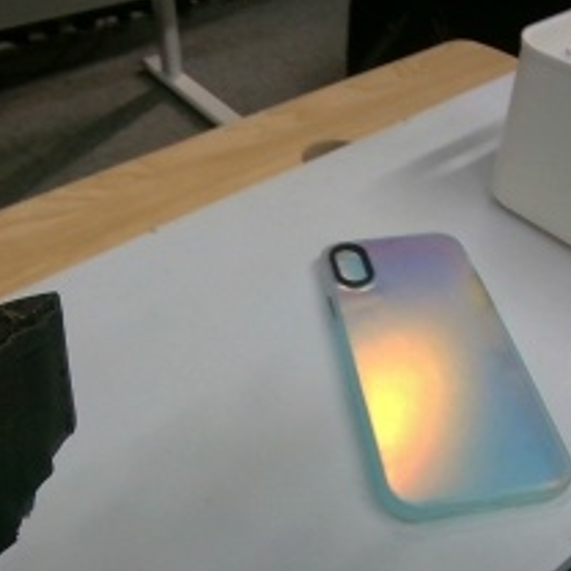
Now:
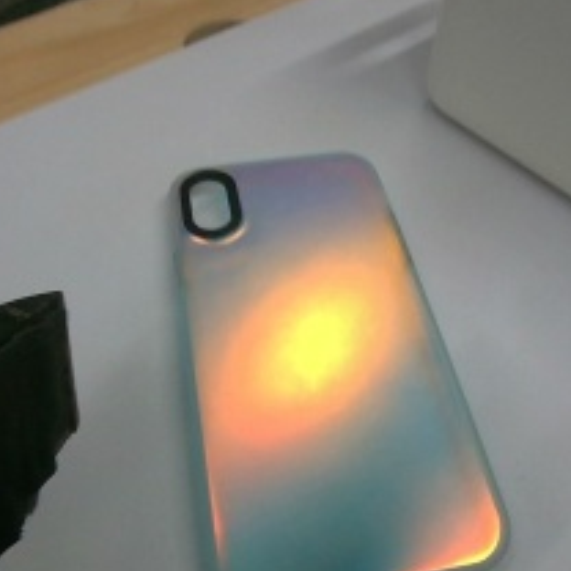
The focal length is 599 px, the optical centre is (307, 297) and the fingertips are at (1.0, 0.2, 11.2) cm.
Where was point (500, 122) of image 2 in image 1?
[548, 211]
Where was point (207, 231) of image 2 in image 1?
[351, 282]
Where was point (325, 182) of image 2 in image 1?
[427, 251]
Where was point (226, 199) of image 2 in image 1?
[361, 262]
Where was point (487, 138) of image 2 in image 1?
[538, 223]
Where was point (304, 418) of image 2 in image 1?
[432, 399]
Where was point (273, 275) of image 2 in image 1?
[399, 311]
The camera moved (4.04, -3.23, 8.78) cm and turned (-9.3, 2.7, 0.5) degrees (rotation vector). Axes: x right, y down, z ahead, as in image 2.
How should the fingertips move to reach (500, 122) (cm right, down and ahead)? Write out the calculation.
Same point in image 1: (548, 211)
Lens distortion: small
Without the rotation = (548, 211) rotated by (9.3, -2.7, -0.5) degrees = (523, 109)
Parallax in x = 523 - 500 = 23 px
Pixels from centre = 523 - 307 = 216 px
Depth = (focal length * move right - pixels from centre * move ahead) / parallax = (599 * 4.04 - 216 * 8.78) / 23 = (2419.96 - 1896.48) / 23 = 523.48 / 23 = 22.8 cm
Right of the camera = (x - centre x) * depth / focal length = (500 - 307) * 22.8 / 599 = 7.3 cm
Down from the camera = (y - centre y) * depth / focal length = (122 - 297) * 22.8 / 599 = -6.7 cm
Offset = (right, down, depth) - fingertips = (7.3, -6.7, 22.8) - (1.0, 0.2, 11.2) = (6.3, -6.9, 11.6) cm
Between the fingers? no
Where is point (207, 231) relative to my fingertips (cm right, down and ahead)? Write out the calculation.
Same point in image 1: (351, 282)
Lens distortion: small
Without the rotation = (351, 282) rotated by (9.3, -2.7, -0.5) degrees = (323, 183)
Parallax in x = 323 - 207 = 116 px
Pixels from centre = 323 - 307 = 16 px
Depth = (focal length * move right - pixels from centre * move ahead) / parallax = (599 * 4.04 - 16 * 8.78) / 116 = (2419.96 - 140.48) / 116 = 2279.48 / 116 = 19.7 cm
Right of the camera = (x - centre x) * depth / focal length = (207 - 307) * 19.7 / 599 = -3.3 cm
Down from the camera = (y - centre y) * depth / focal length = (231 - 297) * 19.7 / 599 = -2.2 cm
Offset = (right, down, depth) - fingertips = (-3.3, -2.2, 19.7) - (1.0, 0.2, 11.2) = (-4.3, -2.4, 8.5) cm
Between the fingers? no
